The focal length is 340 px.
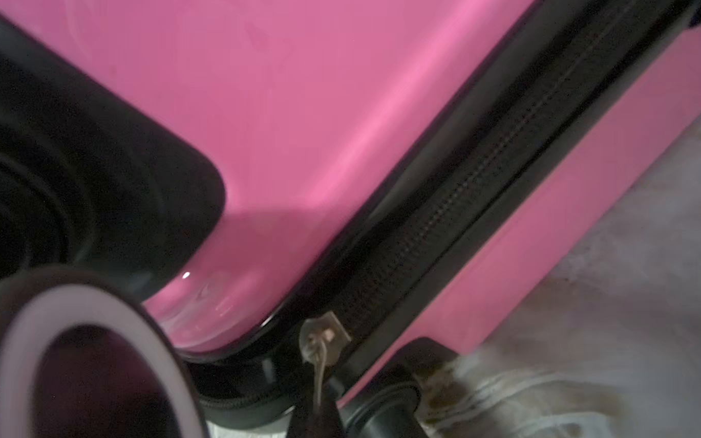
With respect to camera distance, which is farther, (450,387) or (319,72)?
(450,387)

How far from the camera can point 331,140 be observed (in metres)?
0.07

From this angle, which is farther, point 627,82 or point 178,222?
point 627,82

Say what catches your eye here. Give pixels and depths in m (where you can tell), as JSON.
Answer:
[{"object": "black-and-white wheel", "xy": [96, 397]}, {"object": "zippers", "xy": [495, 172], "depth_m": 0.088}]

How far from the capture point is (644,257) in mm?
161

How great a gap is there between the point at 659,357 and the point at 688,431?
0.90 inches

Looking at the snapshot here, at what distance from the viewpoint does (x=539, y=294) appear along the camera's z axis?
0.18 meters

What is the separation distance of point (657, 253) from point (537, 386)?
72 mm

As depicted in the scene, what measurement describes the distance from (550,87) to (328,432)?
0.09 metres

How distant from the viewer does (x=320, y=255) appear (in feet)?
0.29

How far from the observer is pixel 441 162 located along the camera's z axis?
0.280ft

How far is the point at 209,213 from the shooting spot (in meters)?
0.07

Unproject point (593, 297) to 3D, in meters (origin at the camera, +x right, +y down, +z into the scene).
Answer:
(0.106, 0.032, 0.165)

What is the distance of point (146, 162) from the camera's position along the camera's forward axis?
0.198 ft

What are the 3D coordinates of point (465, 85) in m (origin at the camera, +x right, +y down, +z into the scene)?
(0.025, -0.027, 0.079)

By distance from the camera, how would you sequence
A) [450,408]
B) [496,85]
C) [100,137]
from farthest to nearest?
[450,408]
[496,85]
[100,137]

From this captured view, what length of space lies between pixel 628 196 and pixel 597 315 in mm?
55

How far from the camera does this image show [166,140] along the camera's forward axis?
60mm
